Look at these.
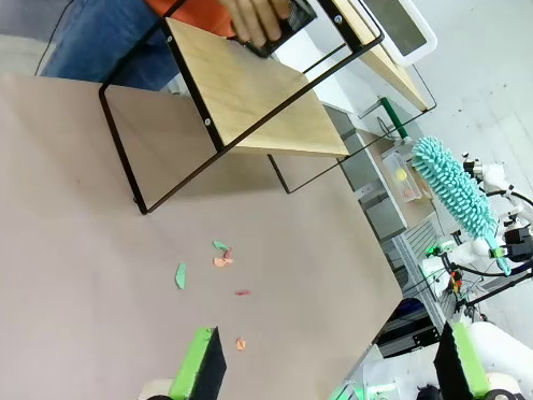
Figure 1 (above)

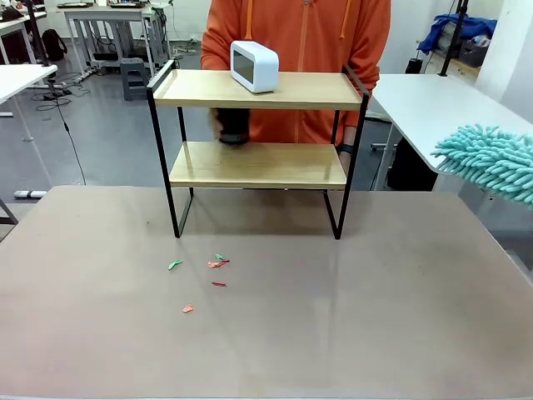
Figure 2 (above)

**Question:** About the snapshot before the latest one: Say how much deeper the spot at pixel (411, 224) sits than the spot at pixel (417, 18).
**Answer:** 1558 millimeters.

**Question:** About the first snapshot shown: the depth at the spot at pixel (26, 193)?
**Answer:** 373 millimeters.

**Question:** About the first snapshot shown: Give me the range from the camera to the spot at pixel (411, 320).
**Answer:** 1987 millimeters.

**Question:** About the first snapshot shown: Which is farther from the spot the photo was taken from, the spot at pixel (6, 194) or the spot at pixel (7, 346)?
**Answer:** The spot at pixel (6, 194).

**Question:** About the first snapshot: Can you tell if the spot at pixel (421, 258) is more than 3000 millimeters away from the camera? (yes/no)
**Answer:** No.

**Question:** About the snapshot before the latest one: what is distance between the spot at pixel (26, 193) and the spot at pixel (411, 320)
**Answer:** 2054 millimeters.

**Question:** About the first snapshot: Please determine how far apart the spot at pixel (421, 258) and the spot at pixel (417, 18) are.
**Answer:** 1746 millimeters.

